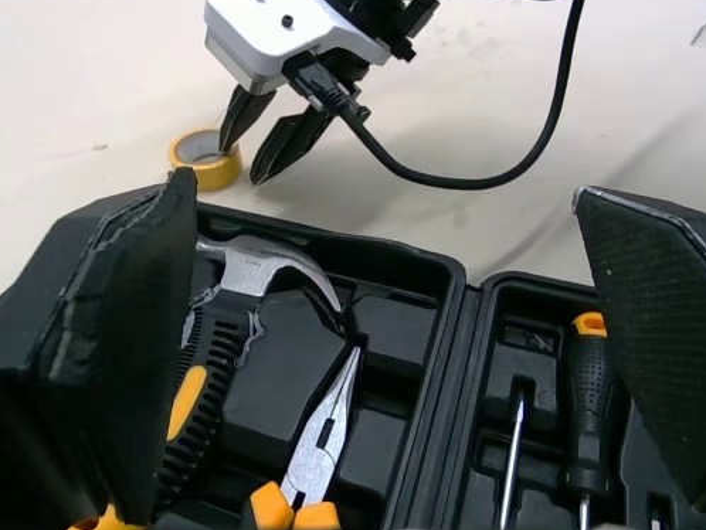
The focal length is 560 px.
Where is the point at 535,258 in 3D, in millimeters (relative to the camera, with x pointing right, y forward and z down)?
(104, 317, -4)

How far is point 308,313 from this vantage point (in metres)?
0.264

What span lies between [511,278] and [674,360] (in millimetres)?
199

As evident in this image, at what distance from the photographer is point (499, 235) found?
1.087ft

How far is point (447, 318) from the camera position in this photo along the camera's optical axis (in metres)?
0.251

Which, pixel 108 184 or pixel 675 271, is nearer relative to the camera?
pixel 675 271

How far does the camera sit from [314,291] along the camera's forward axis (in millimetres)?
275

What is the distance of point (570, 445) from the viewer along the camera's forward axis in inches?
8.82

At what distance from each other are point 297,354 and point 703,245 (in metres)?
0.199

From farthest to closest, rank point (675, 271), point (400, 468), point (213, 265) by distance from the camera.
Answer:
point (213, 265) > point (400, 468) > point (675, 271)

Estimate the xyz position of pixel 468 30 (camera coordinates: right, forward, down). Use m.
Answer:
(0.113, 0.532, -0.230)

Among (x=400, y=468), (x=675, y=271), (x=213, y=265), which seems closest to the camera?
(x=675, y=271)

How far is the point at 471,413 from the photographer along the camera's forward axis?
0.224 metres

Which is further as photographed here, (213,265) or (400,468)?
(213,265)

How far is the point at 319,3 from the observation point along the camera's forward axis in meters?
0.276

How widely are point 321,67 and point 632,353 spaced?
22.8 cm

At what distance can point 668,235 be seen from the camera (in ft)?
0.237

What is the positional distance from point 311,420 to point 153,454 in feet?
0.517

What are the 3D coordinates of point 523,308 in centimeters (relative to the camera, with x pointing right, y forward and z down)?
(8.3, 27.1, 2.1)

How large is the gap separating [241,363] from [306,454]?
0.053 m

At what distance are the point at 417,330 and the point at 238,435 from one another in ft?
0.292

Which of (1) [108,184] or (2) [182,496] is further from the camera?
(1) [108,184]

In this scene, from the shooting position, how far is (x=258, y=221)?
0.295m
